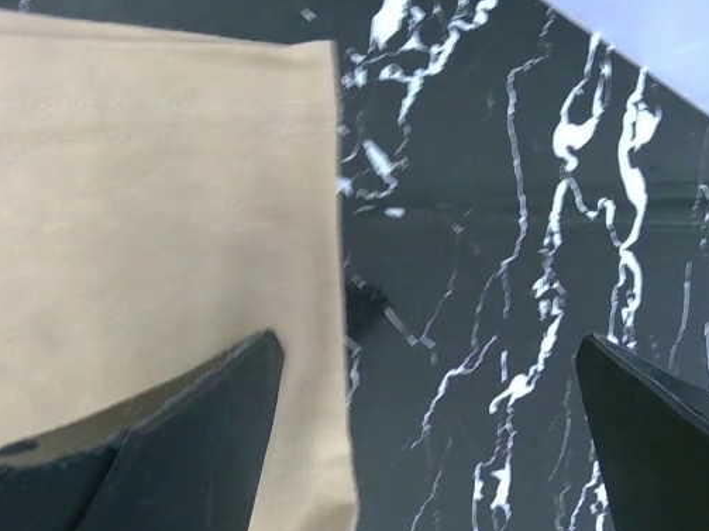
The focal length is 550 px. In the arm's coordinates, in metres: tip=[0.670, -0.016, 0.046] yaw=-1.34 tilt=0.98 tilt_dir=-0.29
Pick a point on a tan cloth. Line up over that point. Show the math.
Tan cloth: pixel (157, 176)
Where the gripper would land: (369, 331)
Offset right in the picture ≈ -0.060 m
Offset up in the picture ≈ 0.044 m
Picture right, in the arm's axes = (cos(yaw), sin(yaw)) = (cos(-1.34), sin(-1.34)) = (0.229, -0.973)
Picture up, in the arm's axes = (-sin(yaw), cos(yaw)) = (0.973, 0.229)
Move = offset right × picture right + offset up × picture up = -0.060 × (0.229, -0.973) + 0.044 × (0.973, 0.229) = (0.029, 0.068) m
Goal = tip + move = (0.670, -0.016) + (0.029, 0.068) = (0.699, 0.052) m
Length of the move = √(0.029² + 0.068²) = 0.074 m
Lined up already (within 0.02 m)? 0.074 ≥ 0.02, so no
